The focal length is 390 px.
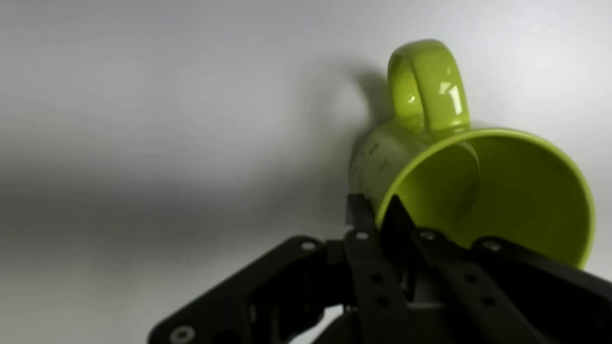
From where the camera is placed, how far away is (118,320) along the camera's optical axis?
10.73 inches

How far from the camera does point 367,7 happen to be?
0.217 m

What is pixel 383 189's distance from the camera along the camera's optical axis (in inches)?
5.93

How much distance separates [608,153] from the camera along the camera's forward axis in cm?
23.6

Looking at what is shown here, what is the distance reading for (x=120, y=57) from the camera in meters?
0.227

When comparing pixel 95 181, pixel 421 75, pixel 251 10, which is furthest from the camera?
pixel 95 181

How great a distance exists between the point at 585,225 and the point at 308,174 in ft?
0.471

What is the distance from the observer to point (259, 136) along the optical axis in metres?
0.237

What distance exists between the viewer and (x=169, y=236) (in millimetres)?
255

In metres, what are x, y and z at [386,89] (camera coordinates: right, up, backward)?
(0.048, 0.049, -0.228)

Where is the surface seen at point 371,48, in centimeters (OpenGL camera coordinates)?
(3.8, 7.2, -22.3)

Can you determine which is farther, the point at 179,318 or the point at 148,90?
the point at 148,90

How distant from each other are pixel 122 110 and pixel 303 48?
11.6 cm

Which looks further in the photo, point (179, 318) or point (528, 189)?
point (528, 189)

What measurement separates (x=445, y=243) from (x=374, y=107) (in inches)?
4.87

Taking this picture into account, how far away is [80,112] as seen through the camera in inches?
9.27

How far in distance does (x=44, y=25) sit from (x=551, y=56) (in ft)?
0.961

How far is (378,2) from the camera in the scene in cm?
21.7

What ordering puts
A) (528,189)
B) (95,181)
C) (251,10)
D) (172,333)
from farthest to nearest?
(95,181) → (251,10) → (528,189) → (172,333)

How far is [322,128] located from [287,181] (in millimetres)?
40

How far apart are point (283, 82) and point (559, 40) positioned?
160 millimetres

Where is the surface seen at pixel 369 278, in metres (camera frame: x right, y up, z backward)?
(0.016, -0.027, -0.098)

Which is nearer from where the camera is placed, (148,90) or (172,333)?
(172,333)
